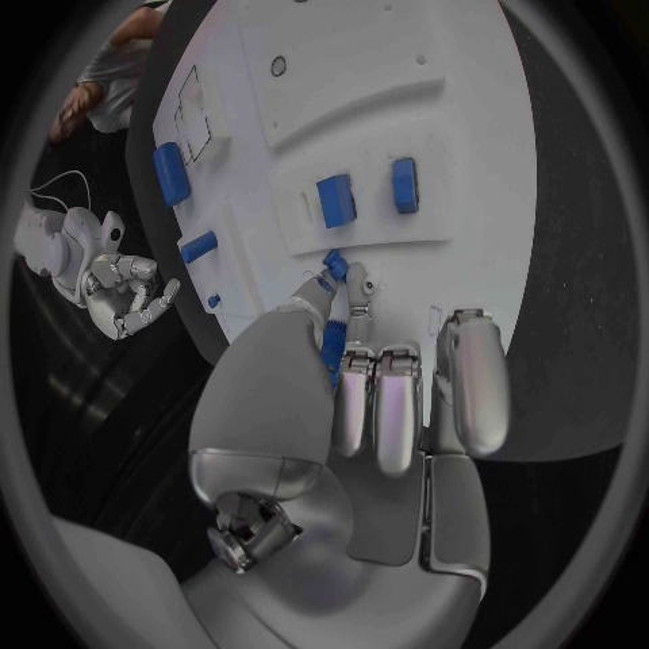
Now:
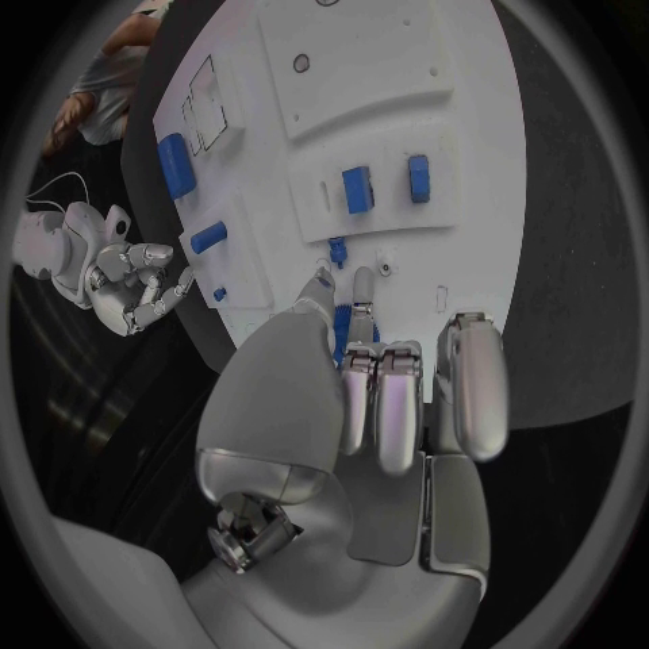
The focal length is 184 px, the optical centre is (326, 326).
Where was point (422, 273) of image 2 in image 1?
[412, 292]
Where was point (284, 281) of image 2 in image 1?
[272, 293]
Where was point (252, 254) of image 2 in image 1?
[240, 265]
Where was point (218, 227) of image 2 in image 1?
[208, 237]
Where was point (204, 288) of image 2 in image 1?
[200, 294]
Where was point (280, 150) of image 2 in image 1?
[263, 159]
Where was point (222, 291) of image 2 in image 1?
[216, 298]
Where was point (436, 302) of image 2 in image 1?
[428, 323]
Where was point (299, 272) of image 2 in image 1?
[286, 284]
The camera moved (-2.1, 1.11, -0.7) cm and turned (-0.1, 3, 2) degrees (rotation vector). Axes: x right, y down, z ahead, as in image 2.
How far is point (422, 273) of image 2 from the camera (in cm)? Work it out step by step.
Match in image 1: (412, 292)
Lens distortion: too large to triangulate
Estimated depth ~ 12.7 cm
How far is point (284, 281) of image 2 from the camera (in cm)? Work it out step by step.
Match in image 1: (272, 293)
Lens distortion: too large to triangulate
Estimated depth ~ 18.0 cm
